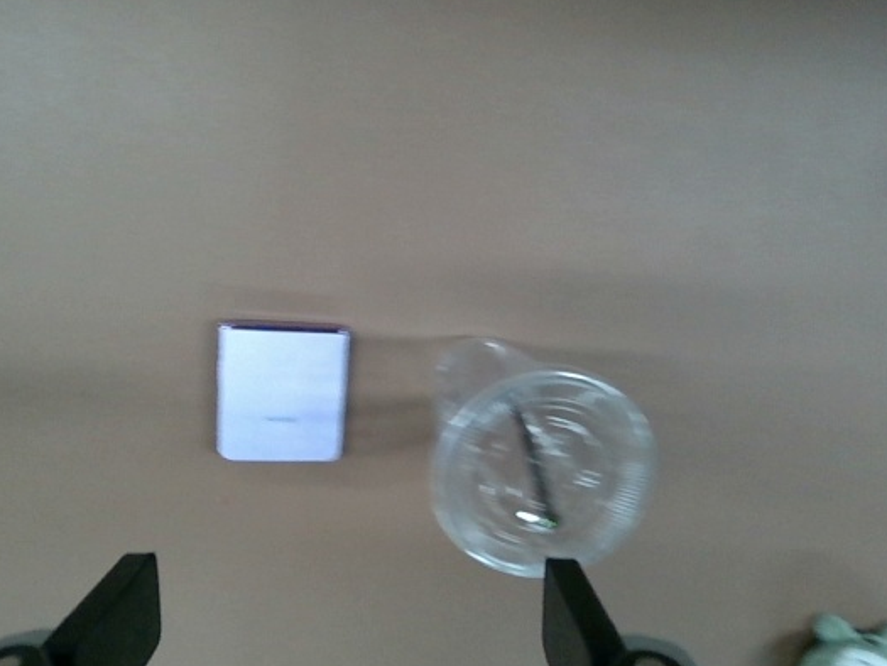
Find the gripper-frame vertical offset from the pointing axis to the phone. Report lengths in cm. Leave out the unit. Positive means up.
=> +1.0
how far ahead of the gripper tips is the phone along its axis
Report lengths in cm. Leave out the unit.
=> 24.1
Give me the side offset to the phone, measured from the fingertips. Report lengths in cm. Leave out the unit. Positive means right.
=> -5.9
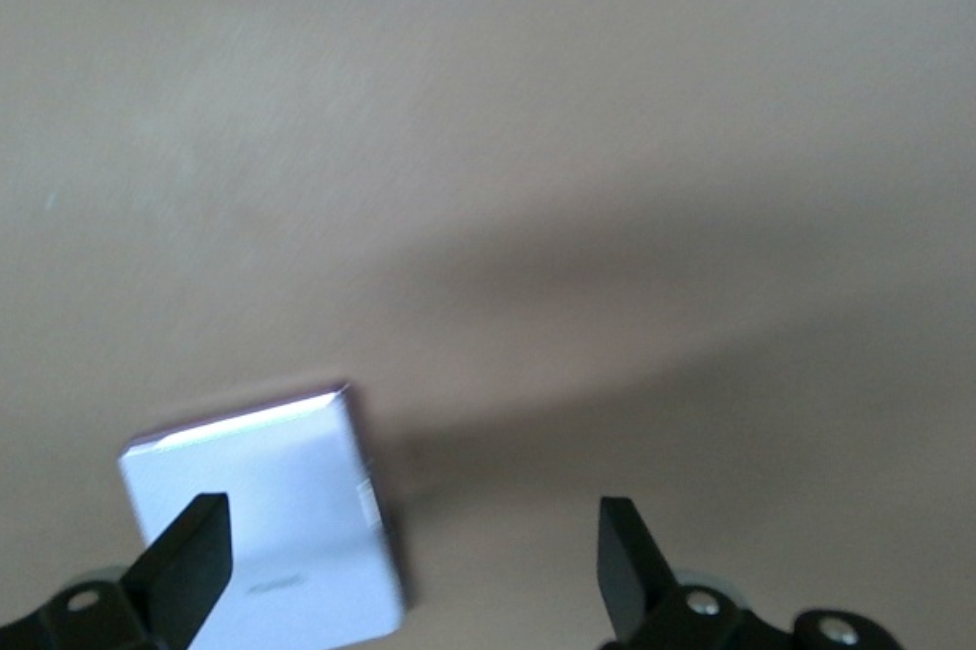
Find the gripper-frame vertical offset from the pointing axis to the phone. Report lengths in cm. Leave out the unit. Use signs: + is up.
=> -4.8
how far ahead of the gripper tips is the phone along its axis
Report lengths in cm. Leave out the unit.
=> 4.1
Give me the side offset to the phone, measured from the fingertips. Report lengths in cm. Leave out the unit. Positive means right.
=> -3.9
